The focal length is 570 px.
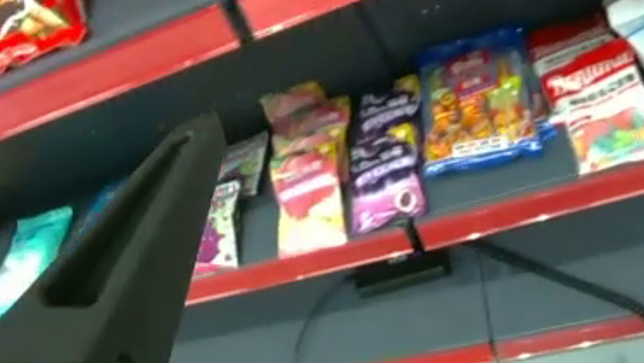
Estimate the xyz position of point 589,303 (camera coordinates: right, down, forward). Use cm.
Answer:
(47.7, 21.9, 96.6)

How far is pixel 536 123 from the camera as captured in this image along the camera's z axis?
73.5 cm

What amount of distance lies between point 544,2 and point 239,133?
57.9 centimetres

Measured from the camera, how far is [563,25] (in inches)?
31.68

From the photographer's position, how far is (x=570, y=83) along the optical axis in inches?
27.92

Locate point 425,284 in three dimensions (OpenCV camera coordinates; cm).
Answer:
(21.3, 20.9, 114.3)

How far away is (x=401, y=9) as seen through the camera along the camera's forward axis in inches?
32.86

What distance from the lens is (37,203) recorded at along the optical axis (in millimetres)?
1276

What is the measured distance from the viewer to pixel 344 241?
0.82 metres

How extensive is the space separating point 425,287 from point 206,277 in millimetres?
448

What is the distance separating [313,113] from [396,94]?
152mm

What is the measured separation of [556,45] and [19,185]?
1.05 m

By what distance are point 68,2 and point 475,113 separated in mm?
502

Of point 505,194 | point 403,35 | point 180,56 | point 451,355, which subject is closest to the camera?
point 180,56

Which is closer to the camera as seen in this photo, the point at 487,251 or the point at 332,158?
the point at 332,158

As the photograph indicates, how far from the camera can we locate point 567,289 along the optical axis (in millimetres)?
996

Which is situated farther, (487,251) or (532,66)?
(487,251)

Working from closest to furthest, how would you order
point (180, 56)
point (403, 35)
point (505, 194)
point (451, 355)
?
point (180, 56)
point (505, 194)
point (403, 35)
point (451, 355)

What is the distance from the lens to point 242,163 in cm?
100.3

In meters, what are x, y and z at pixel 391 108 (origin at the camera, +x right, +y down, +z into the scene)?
(0.110, -0.113, 0.880)

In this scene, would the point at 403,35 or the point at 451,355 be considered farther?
the point at 451,355

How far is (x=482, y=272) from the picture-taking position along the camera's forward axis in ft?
3.58

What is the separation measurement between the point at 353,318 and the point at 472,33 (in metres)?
0.63
